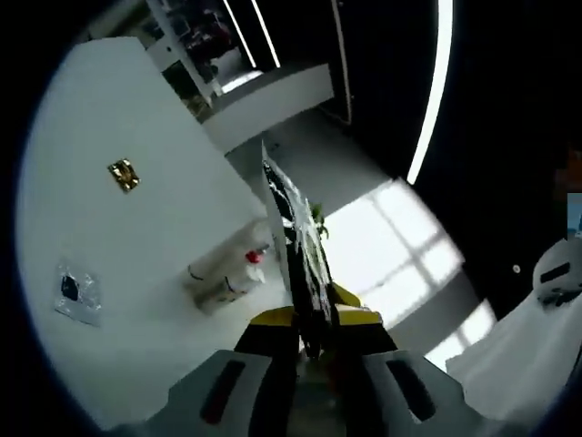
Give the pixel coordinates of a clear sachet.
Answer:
(74, 291)

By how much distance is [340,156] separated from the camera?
119.55 inches

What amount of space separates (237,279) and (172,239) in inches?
6.29

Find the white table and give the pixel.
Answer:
[136,236]

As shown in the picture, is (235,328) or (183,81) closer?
(235,328)

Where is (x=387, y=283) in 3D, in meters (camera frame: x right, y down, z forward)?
(1.008, 0.762, 2.257)

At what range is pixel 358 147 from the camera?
308.8 centimetres

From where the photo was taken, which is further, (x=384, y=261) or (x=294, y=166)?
(x=294, y=166)

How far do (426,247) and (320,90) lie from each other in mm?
2849

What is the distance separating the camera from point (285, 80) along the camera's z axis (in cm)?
214.0

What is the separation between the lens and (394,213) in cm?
258.9

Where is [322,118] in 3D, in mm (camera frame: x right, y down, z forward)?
(254, -2077, 3394)

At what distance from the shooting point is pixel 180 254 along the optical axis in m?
0.296

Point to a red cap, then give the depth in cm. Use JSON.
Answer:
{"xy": [255, 258], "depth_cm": 31.0}

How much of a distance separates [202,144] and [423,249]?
2731mm

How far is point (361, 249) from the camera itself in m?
2.460

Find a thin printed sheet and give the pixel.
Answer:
(296, 246)

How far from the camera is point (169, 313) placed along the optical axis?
19.4 cm

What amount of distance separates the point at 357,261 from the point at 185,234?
229.8 centimetres

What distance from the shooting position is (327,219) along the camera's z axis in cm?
267.5

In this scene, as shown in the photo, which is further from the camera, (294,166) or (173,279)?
(294,166)
